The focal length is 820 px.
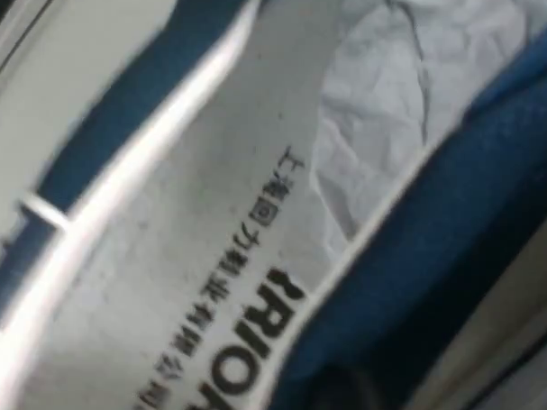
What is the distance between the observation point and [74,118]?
7.00 inches

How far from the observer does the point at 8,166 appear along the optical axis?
177 millimetres

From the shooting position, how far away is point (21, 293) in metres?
0.105

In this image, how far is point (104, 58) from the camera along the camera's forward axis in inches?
7.03
